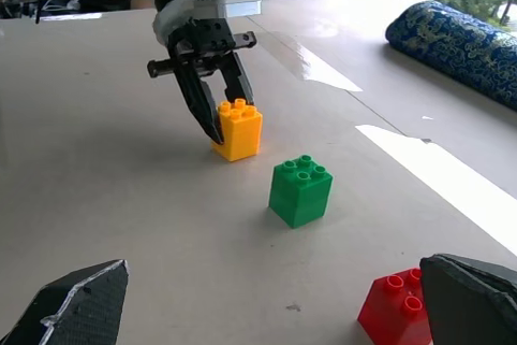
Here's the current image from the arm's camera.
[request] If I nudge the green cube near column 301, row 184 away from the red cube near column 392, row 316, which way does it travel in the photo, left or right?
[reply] left
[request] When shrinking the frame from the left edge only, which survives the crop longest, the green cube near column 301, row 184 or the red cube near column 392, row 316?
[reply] the red cube
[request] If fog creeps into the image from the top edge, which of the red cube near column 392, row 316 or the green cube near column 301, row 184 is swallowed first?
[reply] the green cube
